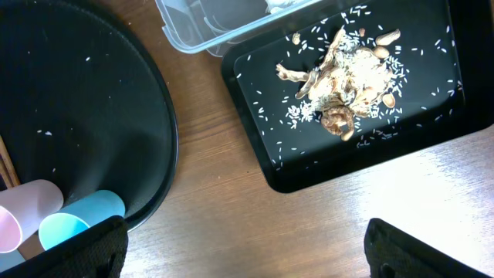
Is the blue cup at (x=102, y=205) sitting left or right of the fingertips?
left

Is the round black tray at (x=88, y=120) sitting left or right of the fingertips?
left

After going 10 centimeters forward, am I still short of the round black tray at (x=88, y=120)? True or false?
True

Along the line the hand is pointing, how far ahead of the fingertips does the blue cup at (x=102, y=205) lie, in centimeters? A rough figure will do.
20

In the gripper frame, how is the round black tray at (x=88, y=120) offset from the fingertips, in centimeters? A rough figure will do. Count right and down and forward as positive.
-22, 5, 26

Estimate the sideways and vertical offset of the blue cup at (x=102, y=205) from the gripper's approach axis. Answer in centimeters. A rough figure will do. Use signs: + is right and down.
-19, 15

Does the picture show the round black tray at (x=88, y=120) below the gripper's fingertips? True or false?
False

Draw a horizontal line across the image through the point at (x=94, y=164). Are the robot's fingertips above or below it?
Below

